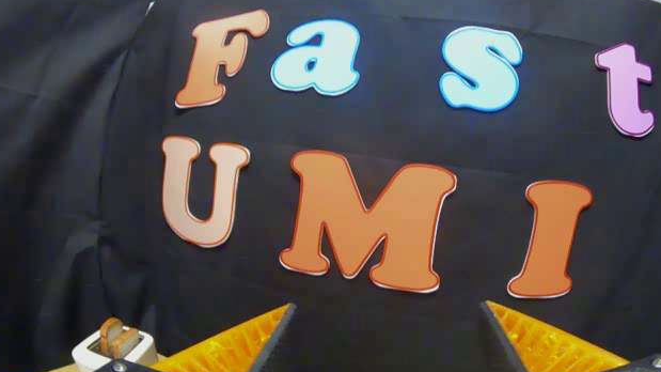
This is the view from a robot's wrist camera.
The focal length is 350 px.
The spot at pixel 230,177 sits 838 millimeters from the camera.
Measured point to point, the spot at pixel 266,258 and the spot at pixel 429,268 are 374 millimeters apart.
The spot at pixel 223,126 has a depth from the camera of 860 millimeters.
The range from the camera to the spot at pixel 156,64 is 956 millimeters.
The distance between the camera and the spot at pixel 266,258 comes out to 805 millimeters.
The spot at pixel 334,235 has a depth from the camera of 749 millimeters.
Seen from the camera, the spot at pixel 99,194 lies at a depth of 931 millimeters.
